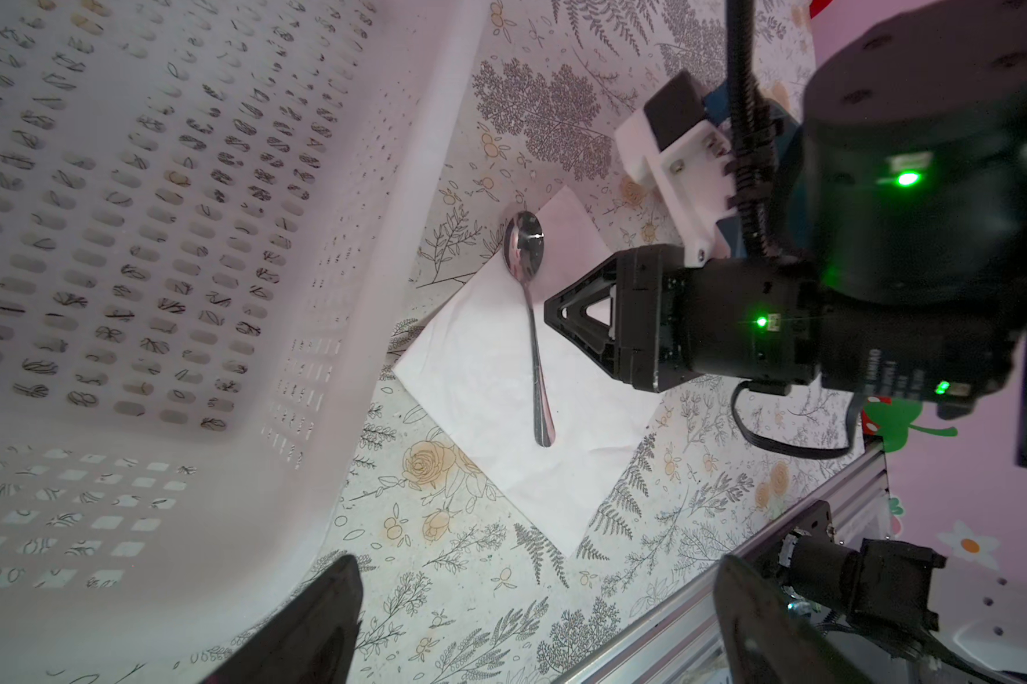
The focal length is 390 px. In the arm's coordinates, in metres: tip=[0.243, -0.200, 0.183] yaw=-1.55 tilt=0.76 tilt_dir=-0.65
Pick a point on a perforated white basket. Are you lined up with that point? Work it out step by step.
Perforated white basket: pixel (226, 129)
Spot straight below the gripper: (392, 467)
Offset right in the picture ≈ -0.091 m
Offset up in the picture ≈ 0.172 m
Picture right, in the arm's axes = (cos(yaw), sin(yaw)) = (cos(-1.55), sin(-1.55)) = (0.021, -1.000)
Picture up, in the arm's axes = (-sin(yaw), cos(yaw)) = (1.000, 0.021)
Move = offset right · picture right + offset up · picture up = -0.091 · (0.021, -1.000) + 0.172 · (1.000, 0.021) = (0.170, 0.095) m
Goal = tip + move = (0.243, -0.200) + (0.170, 0.095) = (0.413, -0.105) m
Length of the move = √(0.170² + 0.095²) = 0.195 m
Lined up (within 0.02 m)? 0.195 ≥ 0.02, so no
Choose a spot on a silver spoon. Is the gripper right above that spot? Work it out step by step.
Silver spoon: pixel (523, 243)
Spot straight below the gripper: (392, 467)
Offset right in the picture ≈ 0.081 m
Offset up in the picture ≈ 0.143 m
Picture right, in the arm's axes = (cos(yaw), sin(yaw)) = (cos(-1.55), sin(-1.55)) = (0.021, -1.000)
Picture up, in the arm's axes = (-sin(yaw), cos(yaw)) = (1.000, 0.021)
Move = offset right · picture right + offset up · picture up = 0.081 · (0.021, -1.000) + 0.143 · (1.000, 0.021) = (0.145, -0.078) m
Goal = tip + move = (0.243, -0.200) + (0.145, -0.078) = (0.388, -0.278) m
Length of the move = √(0.145² + (-0.078)²) = 0.165 m
Lined up (within 0.02 m)? 0.165 ≥ 0.02, so no
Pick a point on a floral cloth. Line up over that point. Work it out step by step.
Floral cloth: pixel (489, 607)
Spot straight below the gripper: (392, 467)
Offset right in the picture ≈ 0.069 m
Offset up in the picture ≈ -0.096 m
Picture right, in the arm's axes = (cos(yaw), sin(yaw)) = (cos(-1.55), sin(-1.55)) = (0.021, -1.000)
Picture up, in the arm's axes = (-sin(yaw), cos(yaw)) = (1.000, 0.021)
Move = offset right · picture right + offset up · picture up = 0.069 · (0.021, -1.000) + (-0.096) · (1.000, 0.021) = (-0.095, -0.071) m
Goal = tip + move = (0.243, -0.200) + (-0.095, -0.071) = (0.148, -0.271) m
Length of the move = √((-0.095)² + (-0.071)²) = 0.119 m
Lined up before the move (within 0.02 m)? 0.119 ≥ 0.02, so no
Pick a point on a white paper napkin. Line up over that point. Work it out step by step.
White paper napkin: pixel (465, 371)
Spot straight below the gripper: (392, 467)
Offset right in the picture ≈ 0.043 m
Offset up in the picture ≈ 0.056 m
Picture right, in the arm's axes = (cos(yaw), sin(yaw)) = (cos(-1.55), sin(-1.55)) = (0.021, -1.000)
Picture up, in the arm's axes = (-sin(yaw), cos(yaw)) = (1.000, 0.021)
Move = offset right · picture right + offset up · picture up = 0.043 · (0.021, -1.000) + 0.056 · (1.000, 0.021) = (0.057, -0.042) m
Goal = tip + move = (0.243, -0.200) + (0.057, -0.042) = (0.300, -0.242) m
Length of the move = √(0.057² + (-0.042)²) = 0.071 m
Lined up before the move (within 0.02 m)? 0.071 ≥ 0.02, so no
